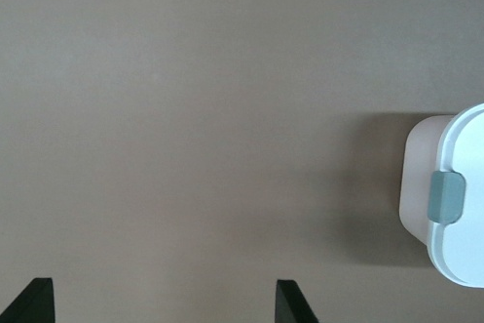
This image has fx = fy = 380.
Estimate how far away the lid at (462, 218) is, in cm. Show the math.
Real size ≈ 21.7 cm
Edge pixels: (462, 112), (462, 284)
Apparent size = 284 - 112 = 172 px
Distance = focal length * real size / apparent size = 380 * 21.7 / 172 = 47.9 cm
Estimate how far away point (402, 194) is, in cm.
60.2
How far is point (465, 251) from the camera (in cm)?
47.1
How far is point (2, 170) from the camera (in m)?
0.642
